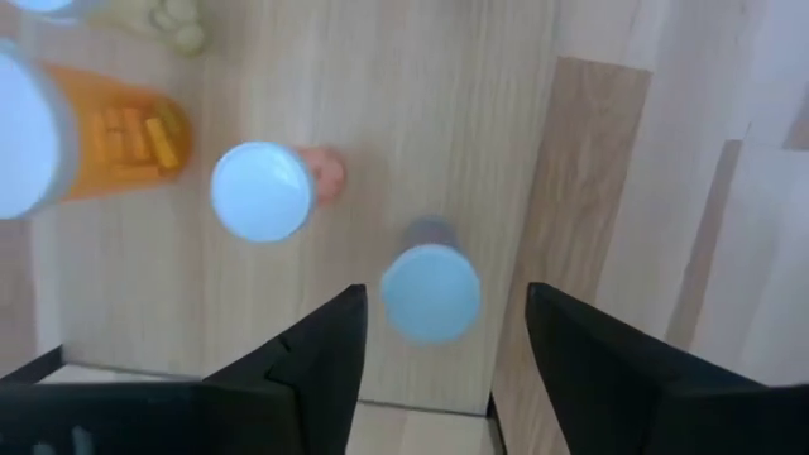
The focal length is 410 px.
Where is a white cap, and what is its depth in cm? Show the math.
Location: (262, 182)
Opposite edges: (211, 192), (315, 192)
Size in the image = 315 - 211 = 104 px
True size ≈ 2.7 cm
Distance = focal length · true size / size in the image = 410 · 2.7 / 104 = 10.6 cm
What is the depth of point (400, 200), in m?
0.179
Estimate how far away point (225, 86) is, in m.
0.171
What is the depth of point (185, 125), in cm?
17.2
